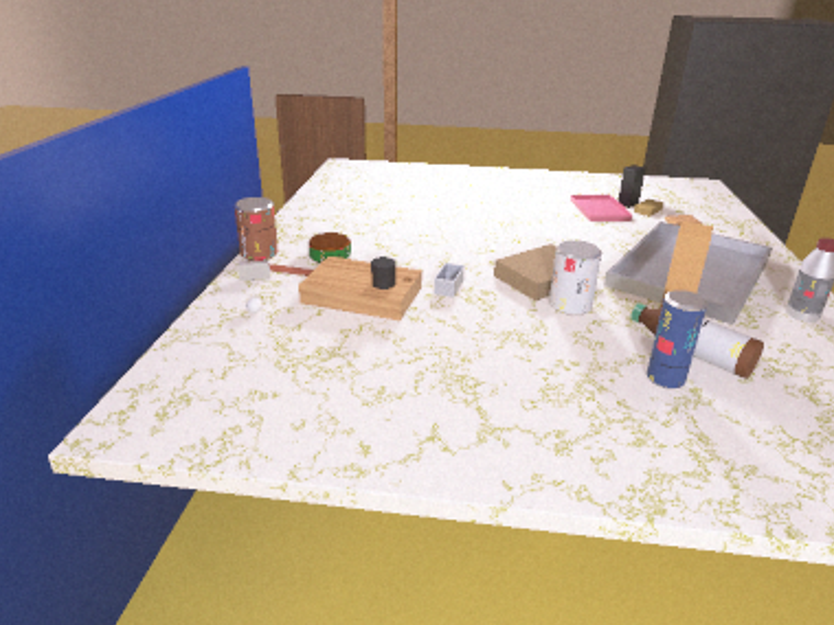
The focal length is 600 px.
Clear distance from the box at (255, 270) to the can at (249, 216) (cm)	6.8
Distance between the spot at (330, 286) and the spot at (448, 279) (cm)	23.1
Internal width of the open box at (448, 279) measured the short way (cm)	3.2
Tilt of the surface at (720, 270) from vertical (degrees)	90
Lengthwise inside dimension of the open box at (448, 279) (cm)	6.4
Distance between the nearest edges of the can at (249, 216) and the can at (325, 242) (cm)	6.3
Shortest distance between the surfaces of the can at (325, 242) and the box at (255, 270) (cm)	9.6
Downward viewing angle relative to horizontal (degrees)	30
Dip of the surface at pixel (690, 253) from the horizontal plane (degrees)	90
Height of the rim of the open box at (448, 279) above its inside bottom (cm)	2.9
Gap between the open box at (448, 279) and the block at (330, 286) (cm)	2.7
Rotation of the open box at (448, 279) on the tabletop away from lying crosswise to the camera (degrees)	71
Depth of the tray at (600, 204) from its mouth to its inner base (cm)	1.2
